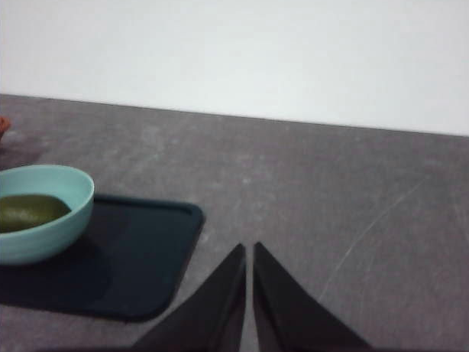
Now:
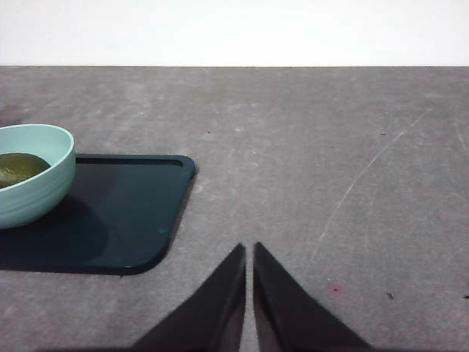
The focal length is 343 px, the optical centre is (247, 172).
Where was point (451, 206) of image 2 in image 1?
[444, 278]
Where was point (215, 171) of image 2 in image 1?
[221, 222]
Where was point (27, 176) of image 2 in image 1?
[49, 218]
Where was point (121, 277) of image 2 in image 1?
[125, 324]
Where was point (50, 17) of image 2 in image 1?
[77, 57]
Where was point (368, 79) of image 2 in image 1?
[371, 140]
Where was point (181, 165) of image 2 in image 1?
[190, 214]
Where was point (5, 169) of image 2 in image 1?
[29, 209]
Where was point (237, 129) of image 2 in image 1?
[244, 181]
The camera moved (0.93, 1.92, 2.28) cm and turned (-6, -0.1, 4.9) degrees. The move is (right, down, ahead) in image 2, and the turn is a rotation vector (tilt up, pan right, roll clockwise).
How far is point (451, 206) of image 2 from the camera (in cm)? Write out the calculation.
Same point in image 1: (444, 278)
Lens distortion: small
Corrected for the turn = (444, 278) rotated by (6, 0.1, -4.9) degrees = (447, 223)
Shift in y = 223 - 206 = 17 px
Pixels from centre = 223 - 172 = 51 px
Depth = (focal length * move down - pixels from centre * move ahead) / shift = (343 * 1.92 - 51 * 2.28) / 17 = (658.56 - 116.28) / 17 = 542.28 / 17 = 31.9 cm
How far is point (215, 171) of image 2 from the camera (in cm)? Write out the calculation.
Same point in image 1: (221, 222)
Lens distortion: small
Corrected for the turn = (221, 222) rotated by (6, 0.1, -4.9) degrees = (225, 188)
Shift in y = 188 - 171 = 17 px
Pixels from centre = 188 - 172 = 16 px
Depth = (focal length * move down - pixels from centre * move ahead) / shift = (343 * 1.92 - 16 * 2.28) / 17 = (658.56 - 36.48) / 17 = 622.08 / 17 = 36.6 cm
